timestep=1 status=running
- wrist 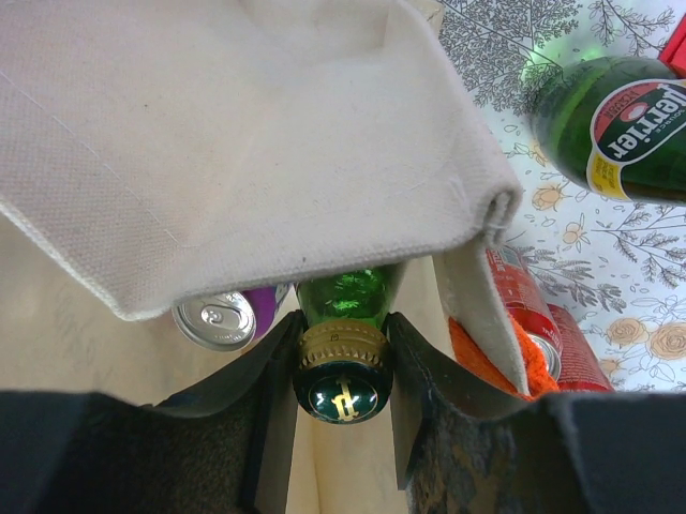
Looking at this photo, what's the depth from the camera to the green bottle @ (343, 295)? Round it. 0.13 m
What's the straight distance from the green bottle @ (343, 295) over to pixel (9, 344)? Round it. 0.13 m
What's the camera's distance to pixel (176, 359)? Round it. 0.28 m
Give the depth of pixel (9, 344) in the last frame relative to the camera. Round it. 0.16 m
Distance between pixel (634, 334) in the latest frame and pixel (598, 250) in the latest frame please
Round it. 0.09 m
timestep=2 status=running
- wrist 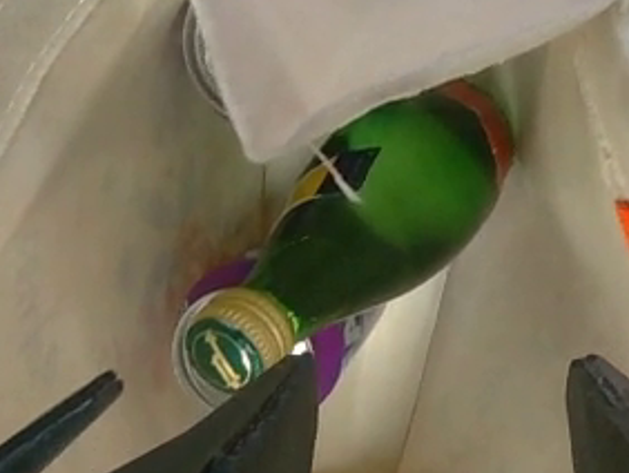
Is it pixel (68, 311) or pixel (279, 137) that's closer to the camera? pixel (279, 137)
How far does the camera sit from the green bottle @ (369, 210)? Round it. 0.29 m
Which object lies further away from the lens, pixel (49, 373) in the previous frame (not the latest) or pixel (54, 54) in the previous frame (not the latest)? pixel (49, 373) in the previous frame (not the latest)
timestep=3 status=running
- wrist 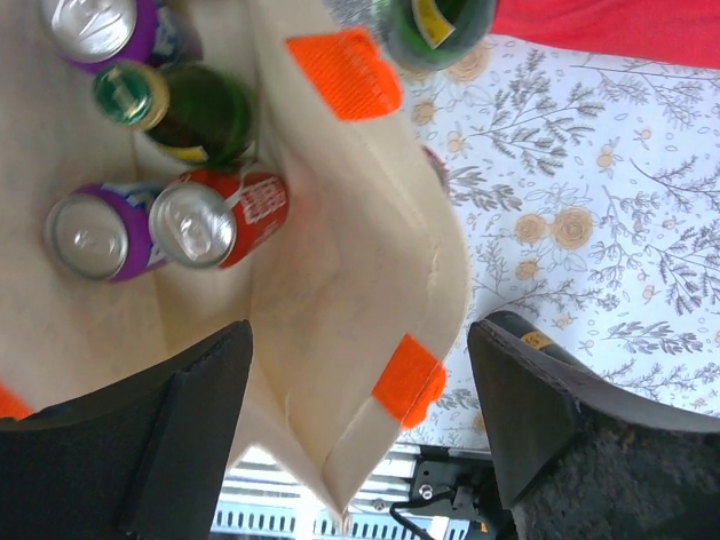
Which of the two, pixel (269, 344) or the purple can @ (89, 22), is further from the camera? pixel (269, 344)
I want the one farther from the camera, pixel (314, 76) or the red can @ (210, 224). the red can @ (210, 224)
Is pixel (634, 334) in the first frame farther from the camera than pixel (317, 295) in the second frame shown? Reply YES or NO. YES
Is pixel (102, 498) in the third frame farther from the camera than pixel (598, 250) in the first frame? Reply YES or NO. NO
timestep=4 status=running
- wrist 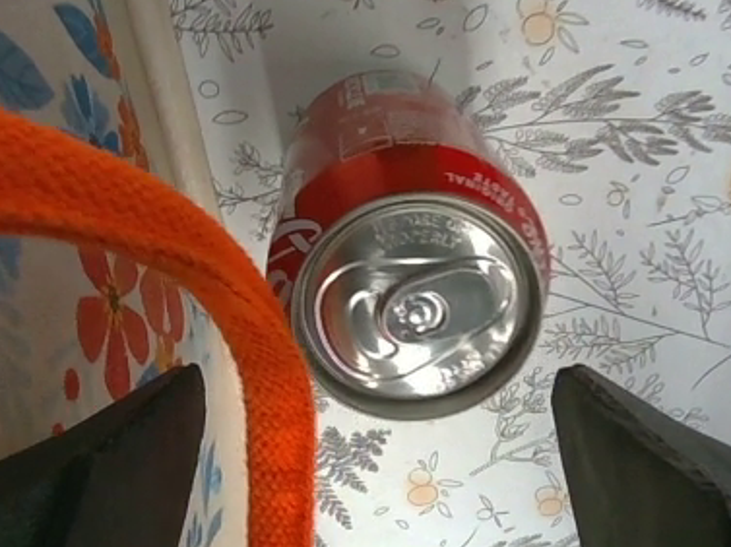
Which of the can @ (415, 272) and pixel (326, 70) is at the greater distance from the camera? pixel (326, 70)
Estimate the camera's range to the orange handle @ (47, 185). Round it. 0.09 m
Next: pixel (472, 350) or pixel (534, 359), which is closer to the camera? pixel (472, 350)
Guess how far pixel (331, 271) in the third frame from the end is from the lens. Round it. 0.28 m
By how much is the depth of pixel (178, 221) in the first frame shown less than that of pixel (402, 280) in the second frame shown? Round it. 0.20 m
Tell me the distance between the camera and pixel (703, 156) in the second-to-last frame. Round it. 0.41 m
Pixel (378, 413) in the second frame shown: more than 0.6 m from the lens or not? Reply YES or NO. NO
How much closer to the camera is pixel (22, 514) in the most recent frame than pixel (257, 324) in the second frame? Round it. 0.17 m
